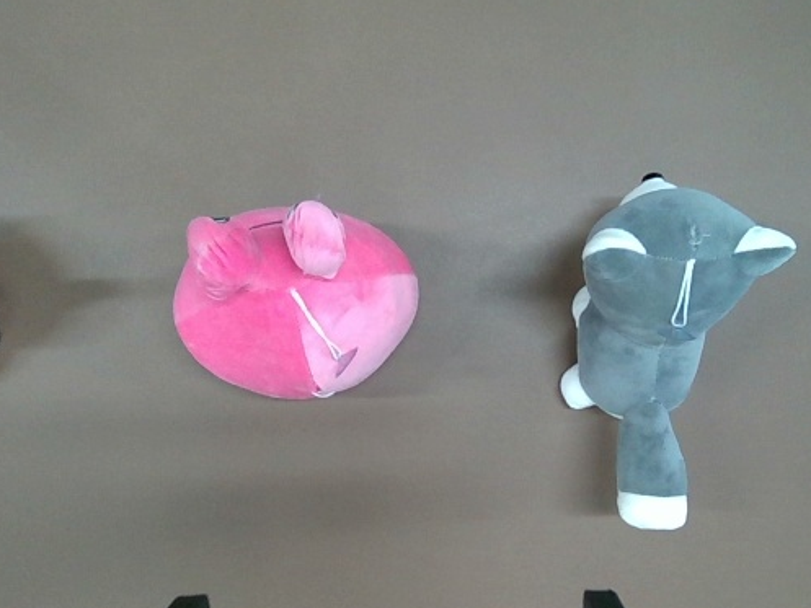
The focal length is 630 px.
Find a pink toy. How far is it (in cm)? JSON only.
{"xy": [296, 308], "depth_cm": 42.9}
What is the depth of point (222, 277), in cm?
38.8
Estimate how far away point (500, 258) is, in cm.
57.0
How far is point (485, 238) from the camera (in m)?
0.57
